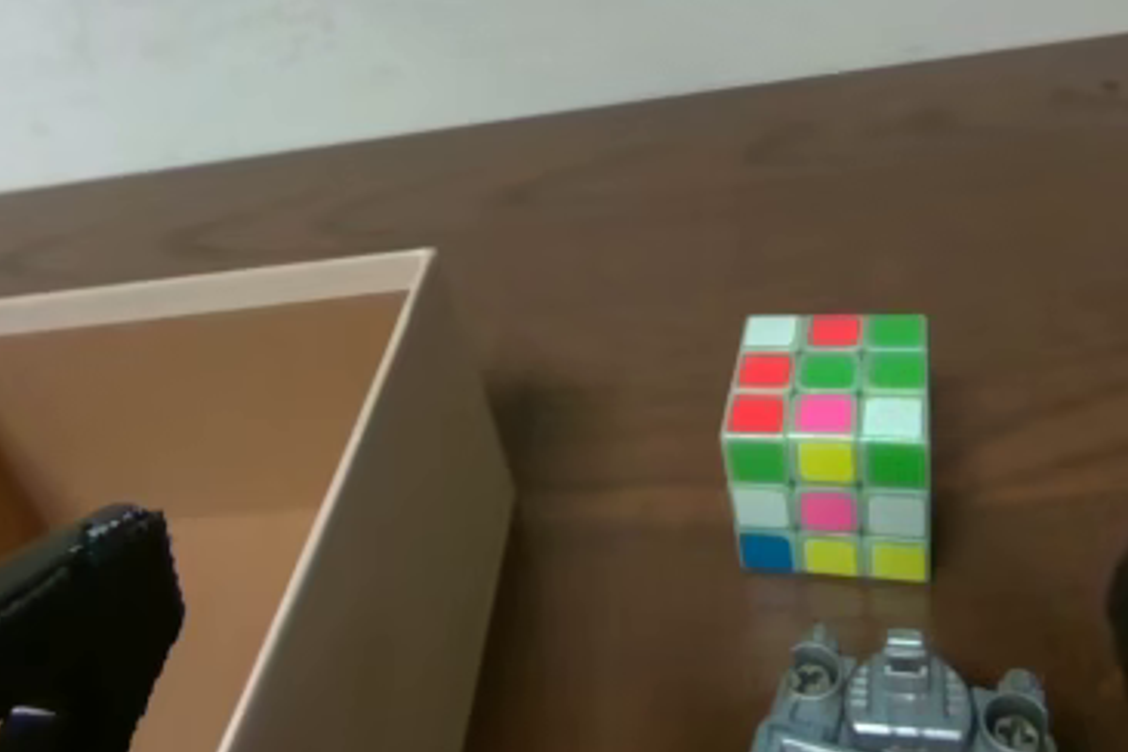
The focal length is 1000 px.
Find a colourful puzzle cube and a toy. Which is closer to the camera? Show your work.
Colourful puzzle cube: pixel (830, 389), depth ≈ 28.0 cm
Toy: pixel (876, 725), depth ≈ 19.1 cm
Compare the depths: 19.1 < 28.0
Closer: toy
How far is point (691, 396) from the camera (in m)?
0.372
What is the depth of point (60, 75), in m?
0.632
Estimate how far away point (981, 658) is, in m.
0.261
